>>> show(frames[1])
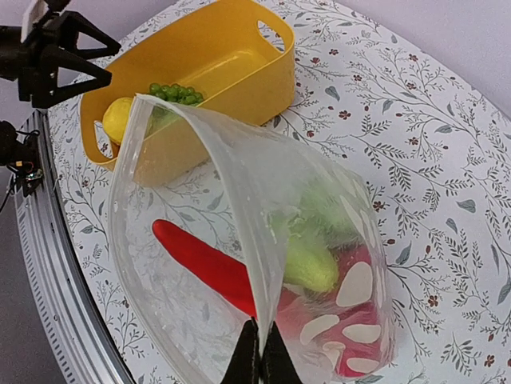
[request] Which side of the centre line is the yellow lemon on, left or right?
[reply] left
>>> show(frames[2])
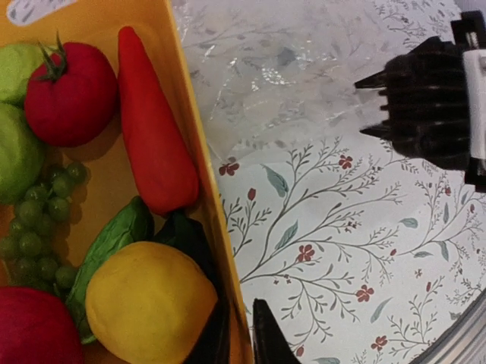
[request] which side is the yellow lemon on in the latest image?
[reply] left
